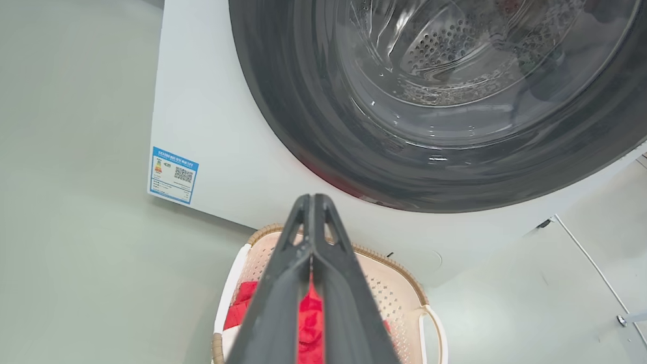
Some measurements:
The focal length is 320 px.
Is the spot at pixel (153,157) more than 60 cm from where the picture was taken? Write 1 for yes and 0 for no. 0
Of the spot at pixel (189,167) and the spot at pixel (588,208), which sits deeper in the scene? the spot at pixel (588,208)
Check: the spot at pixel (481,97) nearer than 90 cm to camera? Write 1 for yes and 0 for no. 1
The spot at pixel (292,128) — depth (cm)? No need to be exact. 39 cm
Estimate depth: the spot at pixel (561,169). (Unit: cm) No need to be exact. 41 cm
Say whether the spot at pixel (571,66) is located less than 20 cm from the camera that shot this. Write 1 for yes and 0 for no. 0
